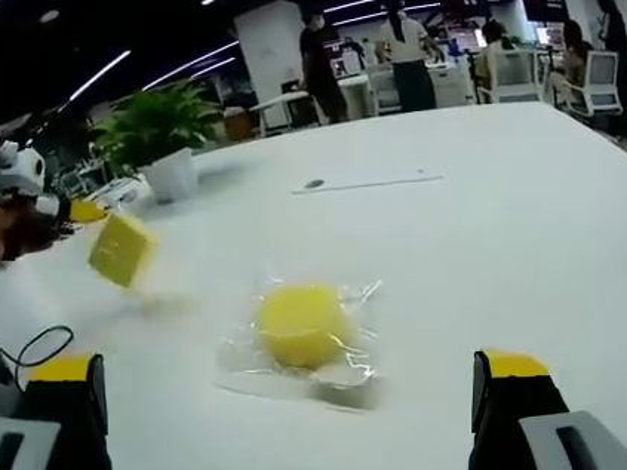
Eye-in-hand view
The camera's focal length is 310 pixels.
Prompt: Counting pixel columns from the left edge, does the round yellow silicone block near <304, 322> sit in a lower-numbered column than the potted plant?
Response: no

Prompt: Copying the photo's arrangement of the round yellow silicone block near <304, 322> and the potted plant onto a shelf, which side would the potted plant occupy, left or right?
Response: left

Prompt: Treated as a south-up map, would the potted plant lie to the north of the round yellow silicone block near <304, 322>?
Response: no

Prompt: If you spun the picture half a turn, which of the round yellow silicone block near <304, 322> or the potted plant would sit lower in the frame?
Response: the potted plant

